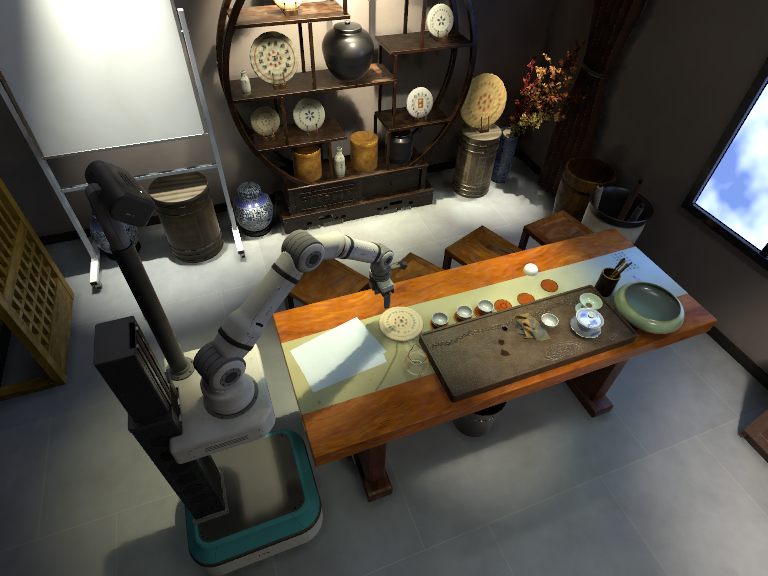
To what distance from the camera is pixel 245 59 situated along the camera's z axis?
291.0 cm

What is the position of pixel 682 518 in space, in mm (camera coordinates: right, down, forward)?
(1328, 1026, 2119)

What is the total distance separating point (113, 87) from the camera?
2420 millimetres

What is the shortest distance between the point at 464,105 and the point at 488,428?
2.23 m

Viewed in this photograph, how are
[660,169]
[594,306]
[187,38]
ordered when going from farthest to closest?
[660,169] → [187,38] → [594,306]

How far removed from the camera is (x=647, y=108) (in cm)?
290.1

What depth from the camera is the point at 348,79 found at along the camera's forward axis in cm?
286.2

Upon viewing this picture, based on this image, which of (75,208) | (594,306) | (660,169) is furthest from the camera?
(75,208)

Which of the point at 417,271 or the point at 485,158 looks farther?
the point at 485,158

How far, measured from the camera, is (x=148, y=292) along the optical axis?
1.25m

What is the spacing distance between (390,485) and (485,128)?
258.1 cm

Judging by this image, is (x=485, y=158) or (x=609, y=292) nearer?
(x=609, y=292)

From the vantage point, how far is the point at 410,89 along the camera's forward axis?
3.44 m

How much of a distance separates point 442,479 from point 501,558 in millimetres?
394

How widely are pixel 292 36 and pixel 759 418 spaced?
3254 millimetres

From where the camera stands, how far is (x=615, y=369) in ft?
7.40

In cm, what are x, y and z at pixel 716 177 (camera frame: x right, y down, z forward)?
(181.2, -60.2, 259.4)

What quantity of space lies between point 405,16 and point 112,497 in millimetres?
3045

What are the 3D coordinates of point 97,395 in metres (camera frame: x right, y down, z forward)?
(-1.481, 0.556, 2.461)

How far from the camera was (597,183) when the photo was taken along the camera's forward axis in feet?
10.14

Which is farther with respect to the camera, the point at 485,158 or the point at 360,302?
the point at 485,158

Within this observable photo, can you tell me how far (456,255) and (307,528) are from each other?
5.122 ft

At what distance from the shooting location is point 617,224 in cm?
285.2
